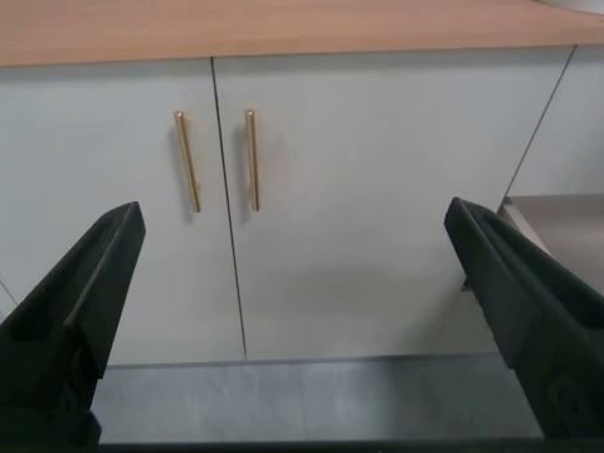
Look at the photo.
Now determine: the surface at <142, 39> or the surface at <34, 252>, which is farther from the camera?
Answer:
surface at <34, 252>
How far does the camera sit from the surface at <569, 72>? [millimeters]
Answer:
440
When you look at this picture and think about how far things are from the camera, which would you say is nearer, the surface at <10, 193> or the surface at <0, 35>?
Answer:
surface at <0, 35>
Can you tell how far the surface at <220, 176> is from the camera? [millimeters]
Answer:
484
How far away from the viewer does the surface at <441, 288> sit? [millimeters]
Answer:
680
